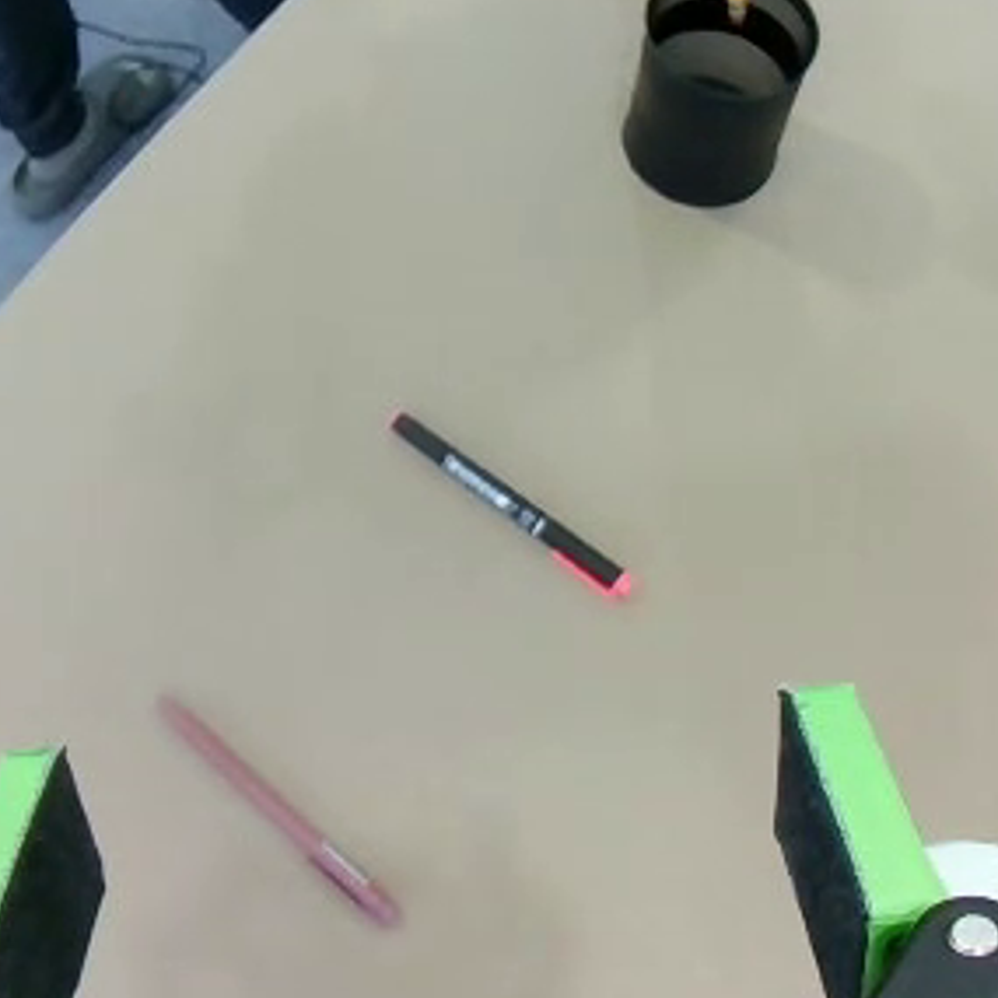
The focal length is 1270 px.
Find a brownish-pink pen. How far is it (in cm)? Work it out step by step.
Position in the image: (285, 810)
Edge pixels: (160, 700), (394, 922)
Size in the image = √((394 - 160)² + (922 - 700)²) = 323 px
Real size ≈ 14.3 cm
Distance = focal length × real size / size in the image = 1270 × 14.3 / 323 = 56.2 cm
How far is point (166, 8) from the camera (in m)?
1.84
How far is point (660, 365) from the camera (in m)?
0.61
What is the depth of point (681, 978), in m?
0.50
